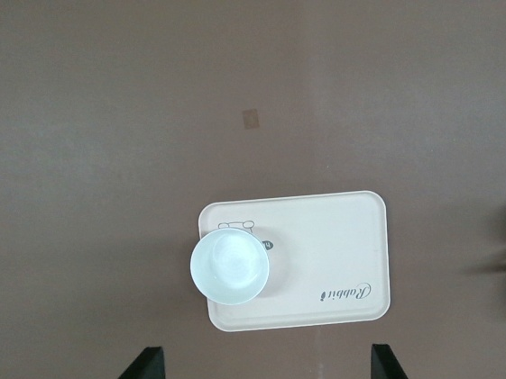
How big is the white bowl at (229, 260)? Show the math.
Actual size ≈ 11.8 cm
Edges: (190, 266), (269, 266)
Apparent size = 269 - 190 = 79 px
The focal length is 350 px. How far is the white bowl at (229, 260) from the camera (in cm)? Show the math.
Distance from the camera = focal length × actual size / apparent size = 350 × 11.8 / 79 = 52.3 cm
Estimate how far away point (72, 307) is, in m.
0.59
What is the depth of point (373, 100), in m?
0.56
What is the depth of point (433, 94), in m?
0.55
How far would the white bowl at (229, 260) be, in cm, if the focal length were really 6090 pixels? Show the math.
Distance from the camera = focal length × actual size / apparent size = 6090 × 11.8 / 79 = 909.6 cm
